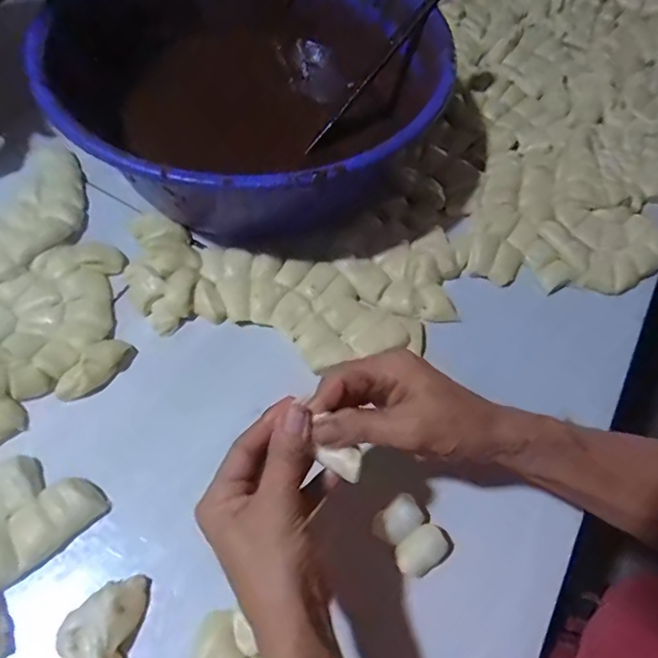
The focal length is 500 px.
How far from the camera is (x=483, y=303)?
629mm

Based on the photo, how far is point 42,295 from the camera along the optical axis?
0.51 m

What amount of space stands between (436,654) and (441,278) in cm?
35.1

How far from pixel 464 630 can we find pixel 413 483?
0.12 metres

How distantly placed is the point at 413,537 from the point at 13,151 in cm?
63.7

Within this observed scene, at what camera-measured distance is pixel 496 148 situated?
64.8cm

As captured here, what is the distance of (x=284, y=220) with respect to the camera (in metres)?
0.54

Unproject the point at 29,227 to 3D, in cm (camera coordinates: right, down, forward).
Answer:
(-32.4, -11.0, 54.4)

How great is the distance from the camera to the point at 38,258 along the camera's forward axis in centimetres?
52.9

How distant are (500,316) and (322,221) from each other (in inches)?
10.01

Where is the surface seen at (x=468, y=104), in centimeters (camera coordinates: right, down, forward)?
(19.0, -30.5, 68.2)

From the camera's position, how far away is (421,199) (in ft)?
1.96

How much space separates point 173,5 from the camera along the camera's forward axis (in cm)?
54.3

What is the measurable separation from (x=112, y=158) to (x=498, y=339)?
1.584ft

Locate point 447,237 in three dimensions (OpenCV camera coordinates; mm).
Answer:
(138, -107, 584)

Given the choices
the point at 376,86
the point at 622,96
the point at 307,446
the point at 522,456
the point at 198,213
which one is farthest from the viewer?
the point at 622,96

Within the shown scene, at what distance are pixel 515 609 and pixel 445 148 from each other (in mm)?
514

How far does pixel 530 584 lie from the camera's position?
41.1cm

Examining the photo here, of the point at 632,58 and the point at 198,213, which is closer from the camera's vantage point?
the point at 198,213

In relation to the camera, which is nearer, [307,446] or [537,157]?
[307,446]

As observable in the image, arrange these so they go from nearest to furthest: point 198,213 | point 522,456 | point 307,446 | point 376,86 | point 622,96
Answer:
point 307,446 → point 522,456 → point 198,213 → point 376,86 → point 622,96

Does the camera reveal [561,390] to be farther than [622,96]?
No

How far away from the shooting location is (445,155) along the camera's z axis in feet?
2.06
